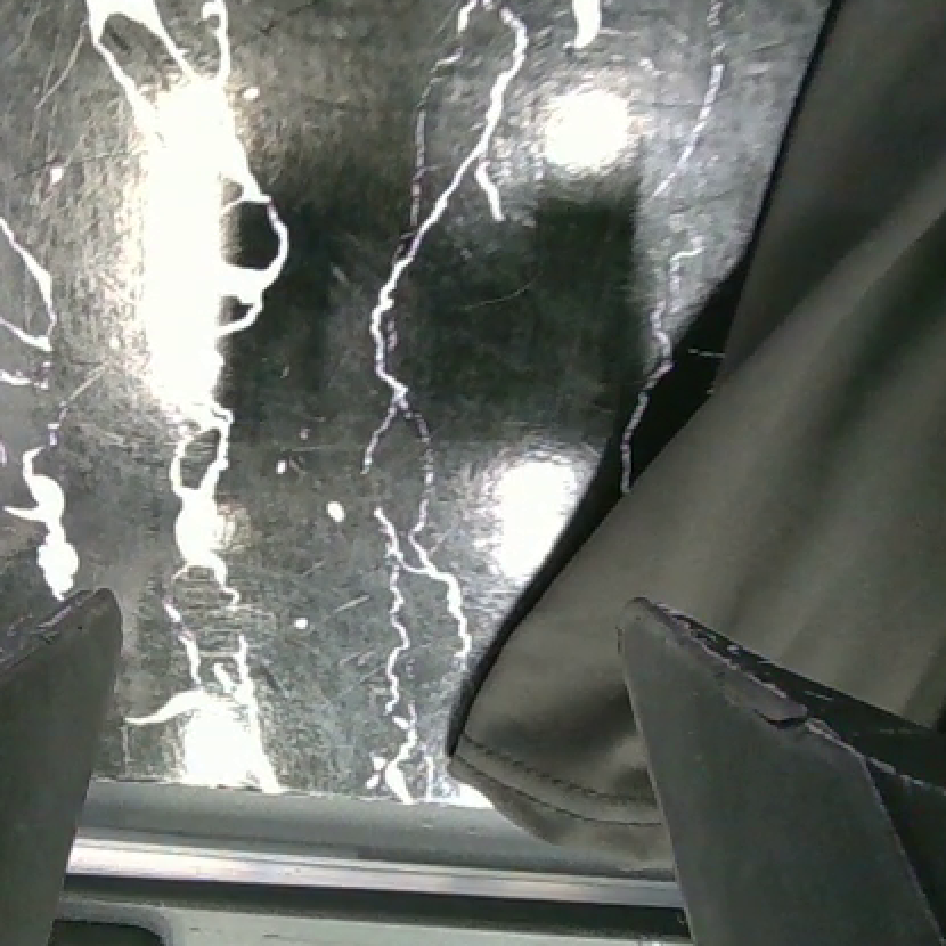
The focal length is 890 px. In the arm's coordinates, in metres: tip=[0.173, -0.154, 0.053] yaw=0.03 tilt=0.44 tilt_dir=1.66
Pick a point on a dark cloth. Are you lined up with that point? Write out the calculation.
Dark cloth: pixel (876, 509)
Where the gripper would land: (378, 507)
Error right in the image ≈ 0.100 m
Error up in the image ≈ 0.007 m
Image right, in the arm's axes = (cos(yaw), sin(yaw)) = (cos(0.03), sin(0.03)) = (1.000, 0.030)
Image up, in the arm's axes = (-sin(yaw), cos(yaw)) = (-0.030, 1.000)
Move = error right × image right + error up × image up = 0.100 × (1.000, 0.030) + 0.007 × (-0.030, 1.000) = (0.100, 0.010) m
New position = tip + move = (0.173, -0.154) + (0.100, 0.010) = (0.273, -0.144) m
Length of the move = √(0.100² + 0.010²) = 0.100 m
Lined up (within 0.02 m)? 0.100 ≥ 0.02, so no
